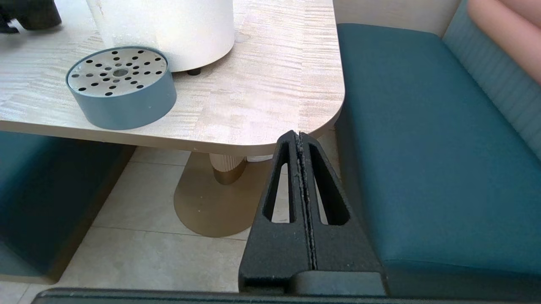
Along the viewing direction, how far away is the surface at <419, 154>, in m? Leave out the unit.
0.713
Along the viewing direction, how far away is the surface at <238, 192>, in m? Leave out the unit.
1.093
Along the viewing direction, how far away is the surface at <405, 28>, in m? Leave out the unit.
1.272
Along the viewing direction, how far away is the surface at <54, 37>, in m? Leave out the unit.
0.490
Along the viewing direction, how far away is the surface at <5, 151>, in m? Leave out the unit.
0.685
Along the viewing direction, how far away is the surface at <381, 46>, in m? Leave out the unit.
1.130
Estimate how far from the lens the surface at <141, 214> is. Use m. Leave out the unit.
1.023
